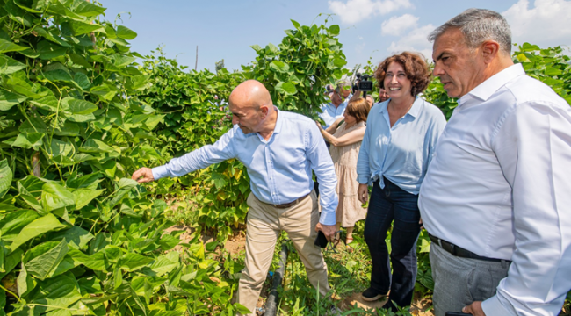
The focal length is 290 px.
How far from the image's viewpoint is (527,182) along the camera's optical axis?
93 cm

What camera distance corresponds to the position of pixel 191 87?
5.83 m

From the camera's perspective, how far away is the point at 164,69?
6.44 meters

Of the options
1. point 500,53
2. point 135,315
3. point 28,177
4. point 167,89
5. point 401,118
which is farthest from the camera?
point 167,89

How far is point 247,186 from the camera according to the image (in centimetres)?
328

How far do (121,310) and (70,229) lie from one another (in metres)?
0.52

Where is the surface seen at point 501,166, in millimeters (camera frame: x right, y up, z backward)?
(781, -30, -1064)

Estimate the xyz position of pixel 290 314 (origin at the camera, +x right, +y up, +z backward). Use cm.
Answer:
(4, -132, -248)

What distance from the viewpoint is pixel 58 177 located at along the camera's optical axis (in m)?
1.22

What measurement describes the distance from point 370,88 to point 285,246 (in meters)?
2.11

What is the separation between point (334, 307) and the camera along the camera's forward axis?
260cm

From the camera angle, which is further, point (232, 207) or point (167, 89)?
point (167, 89)

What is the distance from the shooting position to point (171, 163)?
2.17 meters

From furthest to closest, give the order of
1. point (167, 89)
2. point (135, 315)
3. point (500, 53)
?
point (167, 89), point (135, 315), point (500, 53)

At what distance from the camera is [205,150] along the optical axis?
7.38ft

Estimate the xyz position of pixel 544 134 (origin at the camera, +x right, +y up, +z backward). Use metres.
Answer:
(0.79, 0.07, -0.90)

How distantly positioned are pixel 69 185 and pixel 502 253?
1733 mm

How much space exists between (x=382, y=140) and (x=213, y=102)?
4.15 meters

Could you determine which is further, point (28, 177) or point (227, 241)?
point (227, 241)

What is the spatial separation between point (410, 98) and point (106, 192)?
2122 mm

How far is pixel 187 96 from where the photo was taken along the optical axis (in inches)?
236

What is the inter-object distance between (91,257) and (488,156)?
1565 mm

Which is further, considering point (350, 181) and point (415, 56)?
point (350, 181)
